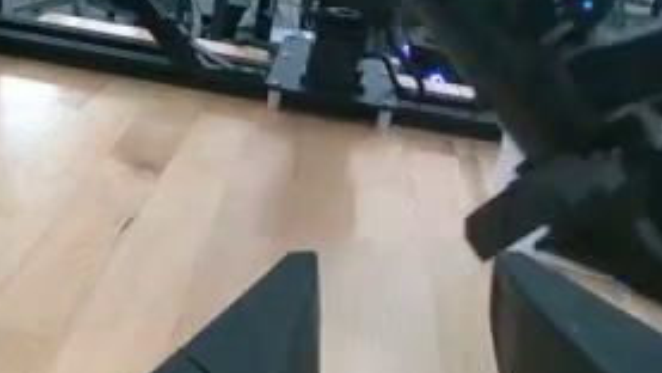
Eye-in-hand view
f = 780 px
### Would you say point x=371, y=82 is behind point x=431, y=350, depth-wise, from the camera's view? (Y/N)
Y.

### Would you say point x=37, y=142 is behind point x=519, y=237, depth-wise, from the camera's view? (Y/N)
Y.

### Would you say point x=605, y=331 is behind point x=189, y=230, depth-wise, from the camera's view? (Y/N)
N.

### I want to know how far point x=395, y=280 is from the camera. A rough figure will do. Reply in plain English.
From the viewpoint of this photo, point x=395, y=280 is 19 inches away.

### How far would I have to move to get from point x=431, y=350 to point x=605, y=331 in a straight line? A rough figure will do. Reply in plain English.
Point x=431, y=350 and point x=605, y=331 sit about 14 inches from each other.

